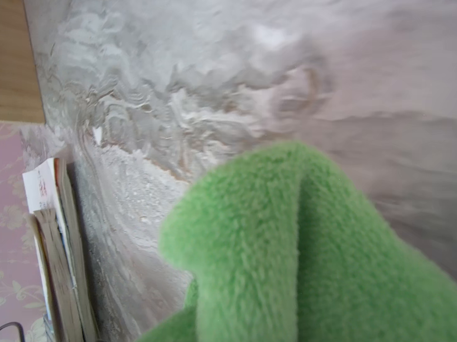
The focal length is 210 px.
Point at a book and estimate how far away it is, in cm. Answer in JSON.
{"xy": [49, 192], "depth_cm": 27.0}
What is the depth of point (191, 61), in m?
0.130
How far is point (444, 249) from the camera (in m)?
0.072
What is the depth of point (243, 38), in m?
0.108
